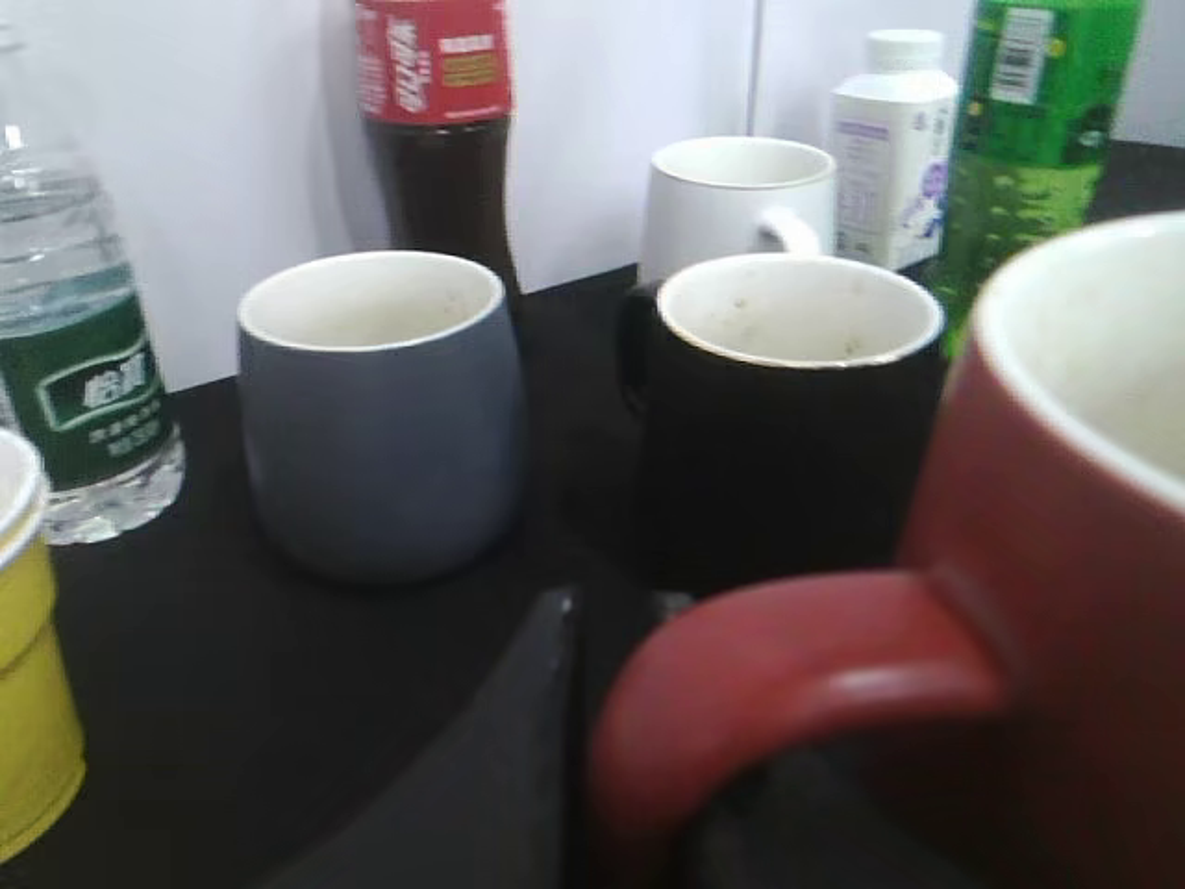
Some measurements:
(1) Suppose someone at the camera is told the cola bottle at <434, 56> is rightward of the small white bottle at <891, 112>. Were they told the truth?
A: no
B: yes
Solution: A
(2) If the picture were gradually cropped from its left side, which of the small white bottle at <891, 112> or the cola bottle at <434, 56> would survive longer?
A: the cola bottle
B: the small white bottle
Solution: B
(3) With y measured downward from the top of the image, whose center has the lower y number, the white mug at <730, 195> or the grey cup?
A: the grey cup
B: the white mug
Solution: B
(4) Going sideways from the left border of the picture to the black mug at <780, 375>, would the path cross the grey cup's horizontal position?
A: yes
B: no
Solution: A
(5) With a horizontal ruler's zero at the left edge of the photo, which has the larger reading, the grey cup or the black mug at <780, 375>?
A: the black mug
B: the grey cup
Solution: A
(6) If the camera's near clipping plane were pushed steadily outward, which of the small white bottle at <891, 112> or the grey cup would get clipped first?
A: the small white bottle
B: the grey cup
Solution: B
